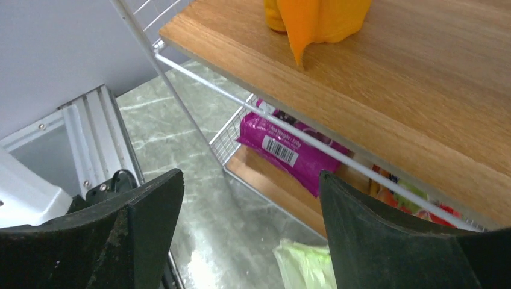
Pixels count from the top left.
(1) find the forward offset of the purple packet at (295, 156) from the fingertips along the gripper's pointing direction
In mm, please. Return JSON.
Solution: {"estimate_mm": 110}
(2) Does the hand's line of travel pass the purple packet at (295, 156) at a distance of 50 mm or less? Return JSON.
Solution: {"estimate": false}
